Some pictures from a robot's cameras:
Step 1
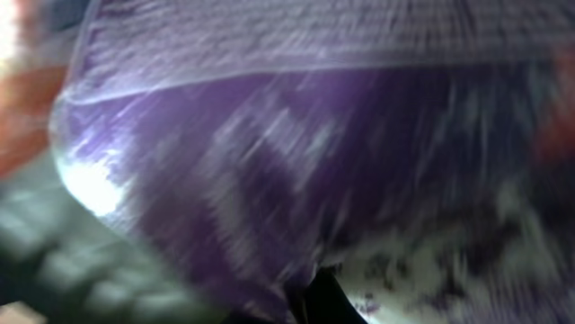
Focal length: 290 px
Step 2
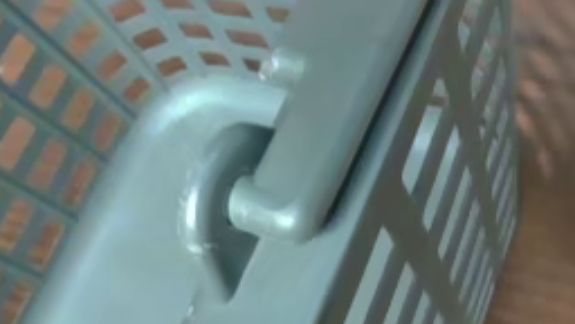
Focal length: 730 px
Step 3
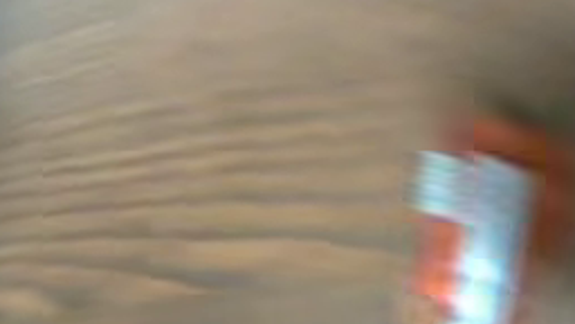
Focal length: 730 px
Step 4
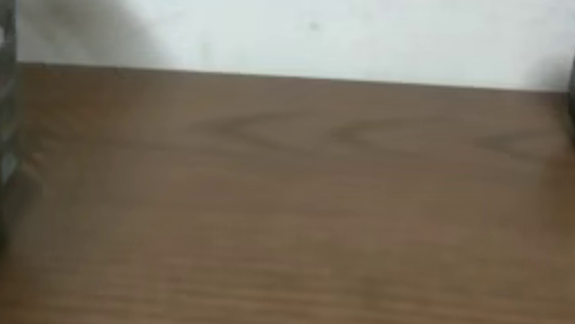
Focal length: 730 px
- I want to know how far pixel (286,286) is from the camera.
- 38.3 cm
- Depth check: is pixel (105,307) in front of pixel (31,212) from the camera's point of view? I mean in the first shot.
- no
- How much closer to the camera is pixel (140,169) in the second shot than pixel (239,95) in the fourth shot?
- 18.3 cm
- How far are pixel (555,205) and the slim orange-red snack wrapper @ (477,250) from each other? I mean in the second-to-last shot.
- 4.2 cm
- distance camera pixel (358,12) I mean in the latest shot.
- 59.0 cm
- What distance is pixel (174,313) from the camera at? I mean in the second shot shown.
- 36.5 cm
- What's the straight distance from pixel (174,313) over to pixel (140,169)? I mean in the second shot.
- 8.4 cm
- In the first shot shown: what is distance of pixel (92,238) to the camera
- 14.4 cm
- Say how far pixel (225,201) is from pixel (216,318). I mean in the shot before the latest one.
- 4.8 cm
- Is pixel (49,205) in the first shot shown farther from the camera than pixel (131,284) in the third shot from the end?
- no
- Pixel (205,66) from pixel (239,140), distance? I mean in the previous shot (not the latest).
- 4.2 cm
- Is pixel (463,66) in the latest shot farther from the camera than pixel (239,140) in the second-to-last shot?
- yes
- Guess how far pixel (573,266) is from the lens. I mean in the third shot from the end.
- 33.1 cm
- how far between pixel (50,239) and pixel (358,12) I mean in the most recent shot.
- 30.6 cm
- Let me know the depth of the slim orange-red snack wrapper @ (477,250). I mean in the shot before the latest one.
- 21.7 cm
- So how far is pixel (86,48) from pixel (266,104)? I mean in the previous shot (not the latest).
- 11.2 cm
